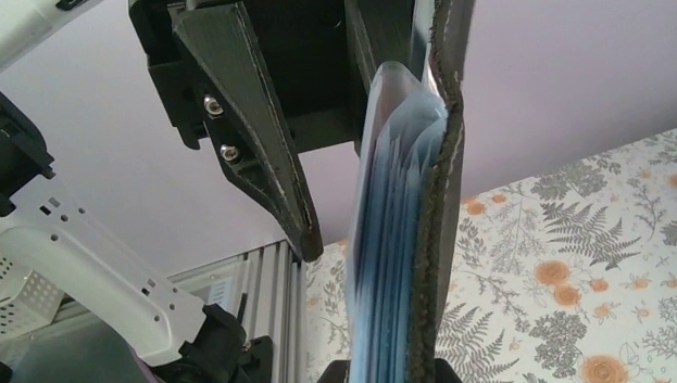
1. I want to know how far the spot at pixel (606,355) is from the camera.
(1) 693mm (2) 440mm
2
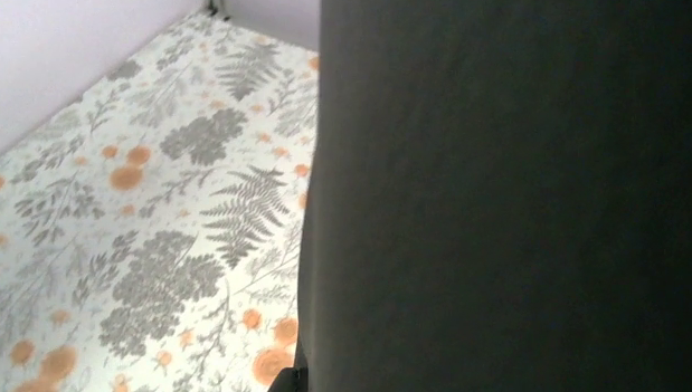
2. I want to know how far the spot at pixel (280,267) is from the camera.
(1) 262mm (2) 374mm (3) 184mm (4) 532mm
4
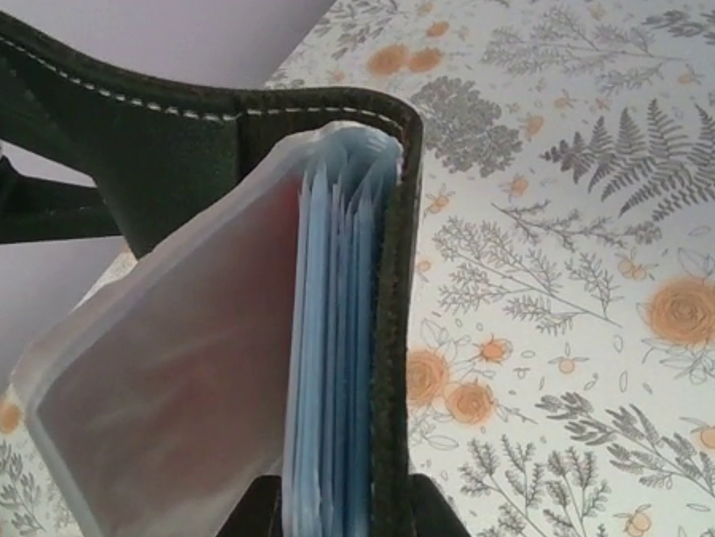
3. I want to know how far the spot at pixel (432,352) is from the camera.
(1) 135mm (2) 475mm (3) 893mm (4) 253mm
2
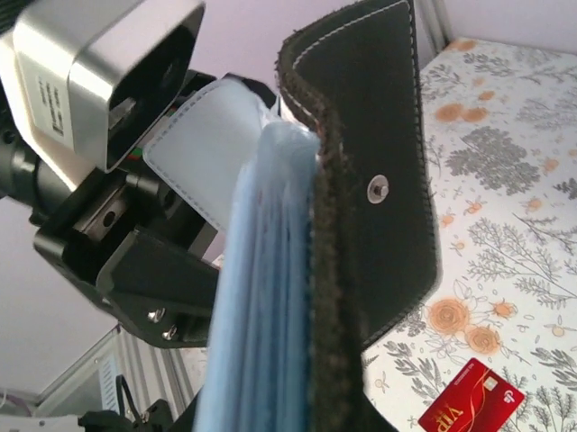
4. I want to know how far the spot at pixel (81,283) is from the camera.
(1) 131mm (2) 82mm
1
